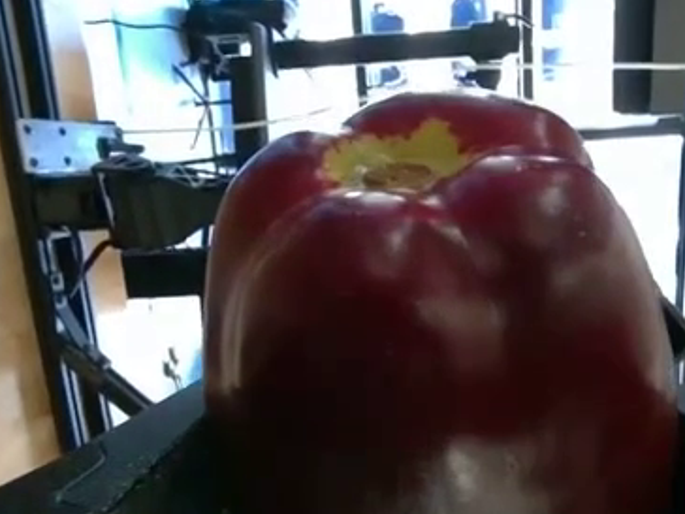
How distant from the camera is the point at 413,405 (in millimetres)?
68

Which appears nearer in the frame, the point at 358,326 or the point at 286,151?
the point at 358,326

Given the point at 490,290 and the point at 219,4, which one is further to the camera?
the point at 219,4

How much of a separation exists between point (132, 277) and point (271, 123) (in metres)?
0.311

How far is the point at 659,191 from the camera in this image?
3184 millimetres

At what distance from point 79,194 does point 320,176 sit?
580mm

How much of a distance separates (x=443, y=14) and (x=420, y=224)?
11.554 feet

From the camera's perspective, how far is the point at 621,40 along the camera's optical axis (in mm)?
2981

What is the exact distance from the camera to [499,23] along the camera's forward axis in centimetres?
94.8

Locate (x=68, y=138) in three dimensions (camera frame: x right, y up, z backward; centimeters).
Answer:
(-29.0, 12.5, -66.4)

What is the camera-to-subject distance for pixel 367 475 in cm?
7.0

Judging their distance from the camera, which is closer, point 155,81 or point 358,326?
point 358,326

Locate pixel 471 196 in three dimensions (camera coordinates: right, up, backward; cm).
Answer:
(1.6, 0.7, -7.4)

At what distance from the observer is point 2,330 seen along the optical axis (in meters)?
0.583

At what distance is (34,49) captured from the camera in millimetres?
633

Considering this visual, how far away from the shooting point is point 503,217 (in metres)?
0.071

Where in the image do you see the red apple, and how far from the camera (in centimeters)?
[437, 360], 6.7 centimeters
